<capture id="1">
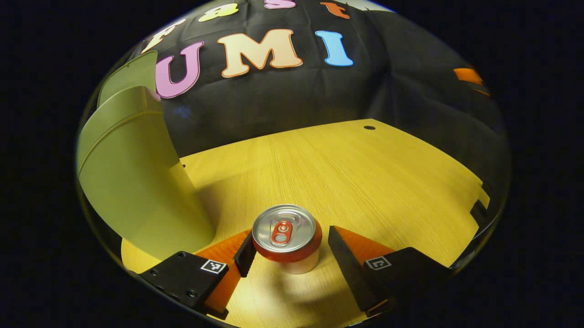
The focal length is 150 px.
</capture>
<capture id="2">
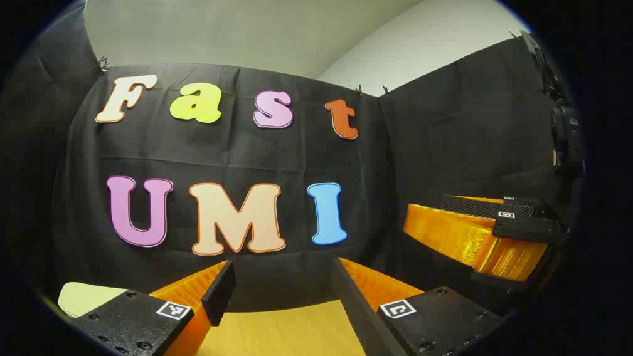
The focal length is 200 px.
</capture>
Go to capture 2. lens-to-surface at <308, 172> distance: 79.5 cm.
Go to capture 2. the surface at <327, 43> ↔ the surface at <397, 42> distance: 79.6 cm.
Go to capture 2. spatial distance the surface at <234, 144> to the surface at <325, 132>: 41.0 cm.
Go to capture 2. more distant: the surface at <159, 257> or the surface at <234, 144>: The surface at <234, 144>.
